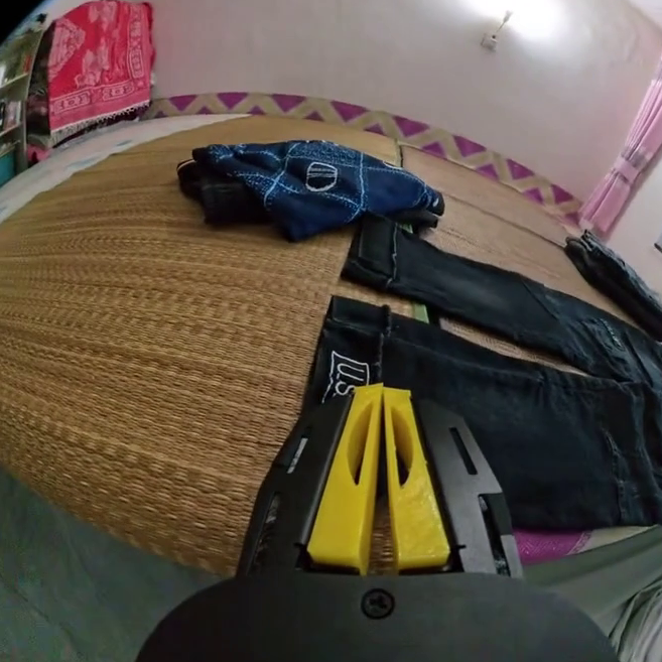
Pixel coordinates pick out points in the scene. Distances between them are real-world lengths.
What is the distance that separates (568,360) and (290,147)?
612 mm

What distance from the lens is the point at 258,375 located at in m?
0.219

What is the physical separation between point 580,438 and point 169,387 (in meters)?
0.404

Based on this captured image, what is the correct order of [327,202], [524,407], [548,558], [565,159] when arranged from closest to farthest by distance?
[548,558] < [524,407] < [327,202] < [565,159]

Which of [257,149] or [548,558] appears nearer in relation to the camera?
[548,558]

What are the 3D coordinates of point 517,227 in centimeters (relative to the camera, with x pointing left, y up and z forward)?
(-62.3, 39.4, 83.8)

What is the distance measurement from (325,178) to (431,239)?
22.3cm

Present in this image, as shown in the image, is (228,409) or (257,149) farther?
(257,149)

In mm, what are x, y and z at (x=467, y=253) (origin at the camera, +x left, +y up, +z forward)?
(-255, 160, 509)

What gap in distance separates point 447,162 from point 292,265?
1942 millimetres

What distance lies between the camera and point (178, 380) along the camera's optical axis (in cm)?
20.4

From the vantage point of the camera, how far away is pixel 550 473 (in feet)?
0.621

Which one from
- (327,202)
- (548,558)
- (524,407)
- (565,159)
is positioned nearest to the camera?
(548,558)

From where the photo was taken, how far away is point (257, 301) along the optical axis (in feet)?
0.925

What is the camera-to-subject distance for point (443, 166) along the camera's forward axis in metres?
1.467

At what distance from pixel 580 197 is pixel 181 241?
293.5cm

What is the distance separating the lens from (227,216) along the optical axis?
1.264 ft

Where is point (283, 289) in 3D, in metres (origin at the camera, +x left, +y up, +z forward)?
(0.050, 0.044, 0.303)

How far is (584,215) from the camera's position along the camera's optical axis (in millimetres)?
1622

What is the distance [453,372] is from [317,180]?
35.4 cm

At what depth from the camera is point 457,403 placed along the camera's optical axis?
0.752 feet

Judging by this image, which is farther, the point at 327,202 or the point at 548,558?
the point at 327,202

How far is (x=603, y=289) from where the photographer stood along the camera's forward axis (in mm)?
635
